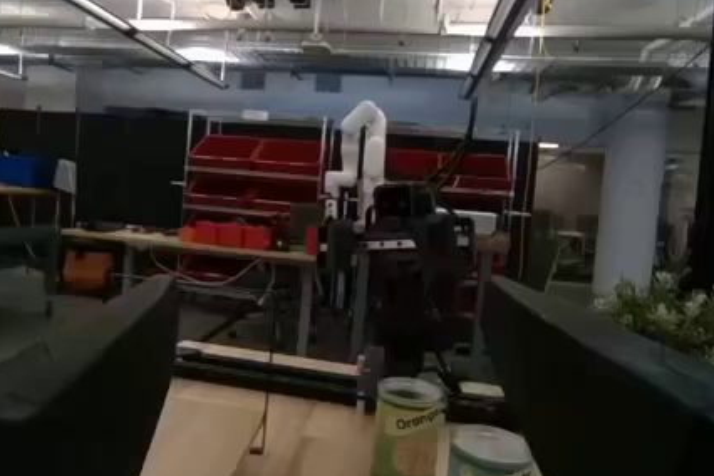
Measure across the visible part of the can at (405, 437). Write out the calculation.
True span ≈ 6.1 cm
Endpoints: (374, 434), (437, 440)
Span in the image = √((437 − 374)² + (440 − 434)²) = 63 px
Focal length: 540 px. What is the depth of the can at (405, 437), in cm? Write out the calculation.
Depth = focal length × true span ÷ span in the image = 540 × 6.1 ÷ 63 = 52.3 cm
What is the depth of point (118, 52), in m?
4.85
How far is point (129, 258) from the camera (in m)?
3.41
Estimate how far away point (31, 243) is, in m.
3.66
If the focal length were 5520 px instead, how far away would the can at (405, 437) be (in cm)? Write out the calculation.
Depth = focal length × true span ÷ span in the image = 5520 × 6.1 ÷ 63 = 534.5 cm
